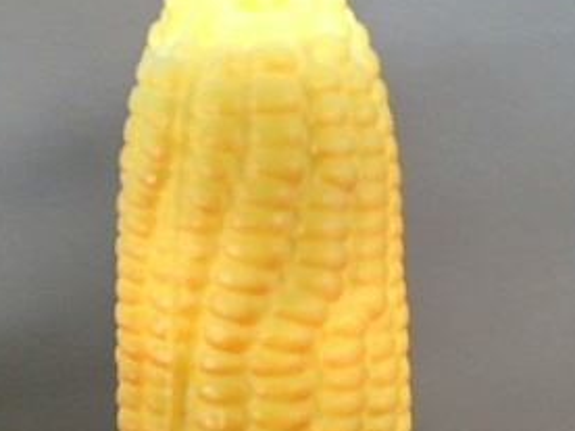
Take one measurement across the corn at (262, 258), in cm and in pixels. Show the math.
Actual span ≈ 4.2 cm
Endpoints: (116, 262), (400, 255)
Span in the image = √((400 - 116)² + (262 - 255)²) = 284 px
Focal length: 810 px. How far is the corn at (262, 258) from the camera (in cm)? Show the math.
Depth = focal length · actual span / span in the image = 810 · 4.2 / 284 = 12.0 cm
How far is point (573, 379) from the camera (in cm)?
36.3
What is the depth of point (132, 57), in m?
0.344
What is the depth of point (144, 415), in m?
0.119
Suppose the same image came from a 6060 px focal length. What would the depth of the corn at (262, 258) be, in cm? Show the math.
Depth = focal length · actual span / span in the image = 6060 · 4.2 / 284 = 89.6 cm
